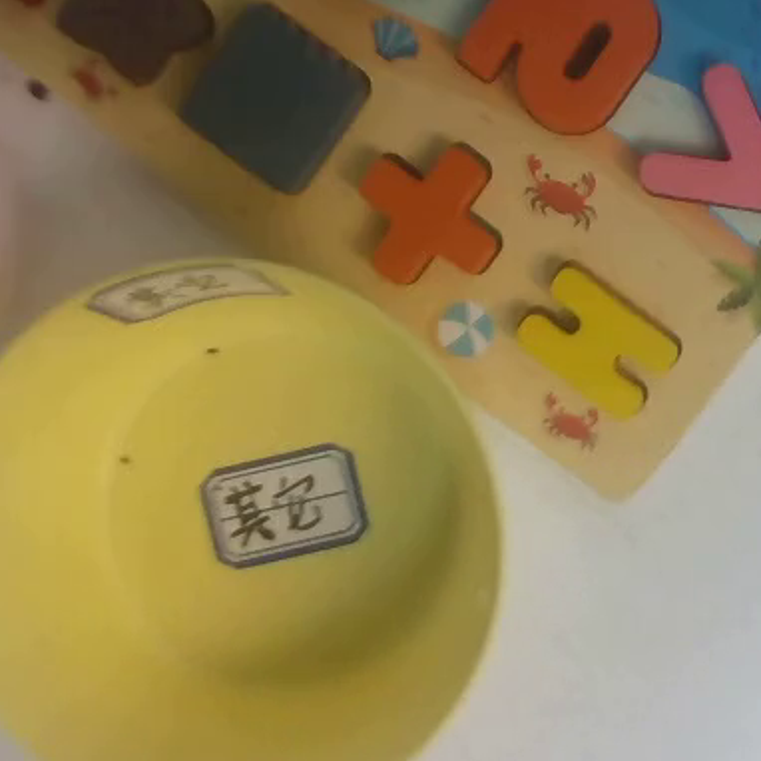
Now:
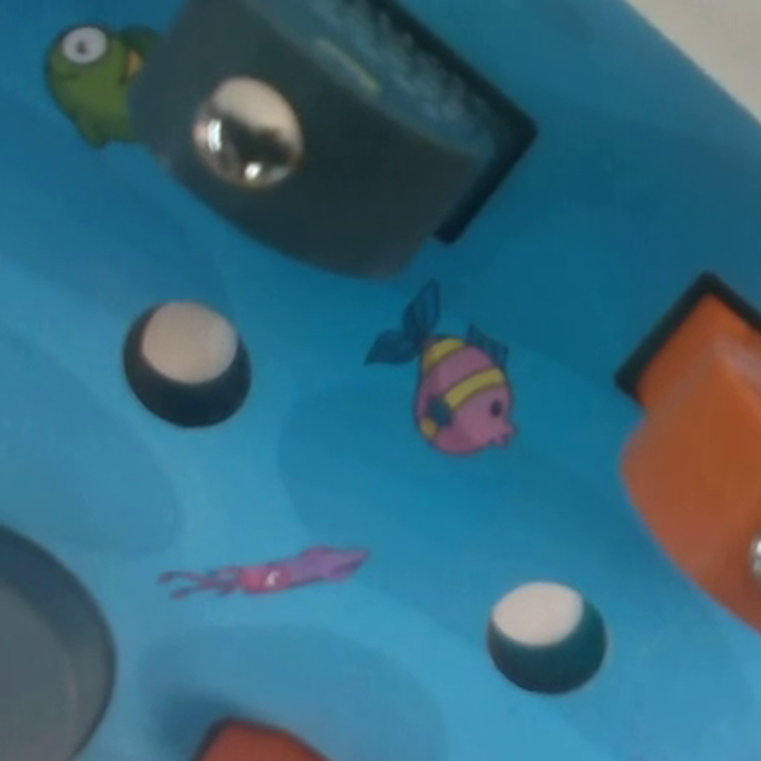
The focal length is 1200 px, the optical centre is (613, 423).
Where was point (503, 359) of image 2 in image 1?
out of view
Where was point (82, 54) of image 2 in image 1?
out of view
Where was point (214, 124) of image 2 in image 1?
out of view
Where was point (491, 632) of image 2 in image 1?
out of view
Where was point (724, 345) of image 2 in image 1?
out of view
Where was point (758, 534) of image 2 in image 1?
out of view
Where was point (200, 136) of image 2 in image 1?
out of view
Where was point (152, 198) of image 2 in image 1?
out of view
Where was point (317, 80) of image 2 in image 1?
out of view
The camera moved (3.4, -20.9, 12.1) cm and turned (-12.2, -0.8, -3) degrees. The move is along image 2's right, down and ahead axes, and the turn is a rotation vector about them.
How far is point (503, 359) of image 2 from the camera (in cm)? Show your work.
Match in image 1: out of view, so can't triangulate
Depth ≈ 12.1 cm
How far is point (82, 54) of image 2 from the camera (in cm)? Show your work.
Match in image 1: out of view, so can't triangulate
Depth ≈ 11.5 cm
